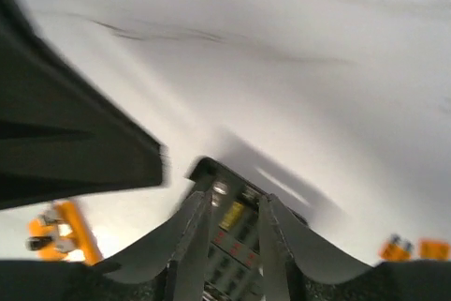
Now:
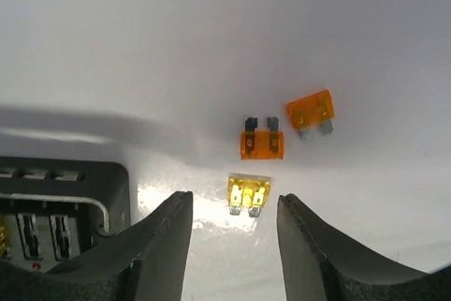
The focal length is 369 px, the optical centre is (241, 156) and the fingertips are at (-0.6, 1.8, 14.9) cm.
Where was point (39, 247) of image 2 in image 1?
[247, 235]
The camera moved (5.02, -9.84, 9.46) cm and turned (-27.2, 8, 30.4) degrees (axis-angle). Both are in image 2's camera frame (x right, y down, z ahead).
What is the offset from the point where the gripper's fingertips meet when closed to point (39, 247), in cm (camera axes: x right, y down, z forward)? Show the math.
Same point in image 1: (247, 235)
Lens distortion: small
Without the rotation = (247, 235) rotated by (27.2, -8, -30.4) degrees = (190, 64)
Disparity in y = 64 - 247 = -183 px
Pixels from centre = 64 - 156 = -92 px
Depth = (focal length * move down - pixels from centre * move ahead) / disparity = (369 * (-9.84) - (-92) * 9.46) / (-183) = (-3630.96 - (-870.32)) / (-183) = -2760.64 / (-183) = 15.1 cm
Right of the camera ≈ -8.4 cm
Down from the camera ≈ 3.8 cm
From the fingertips = (right, down, depth) - fingertips = (-8.4, 3.8, 15.1) - (-0.6, 1.8, 14.9) = (-7.8, 2.0, 0.2) cm
Between the fingers? no
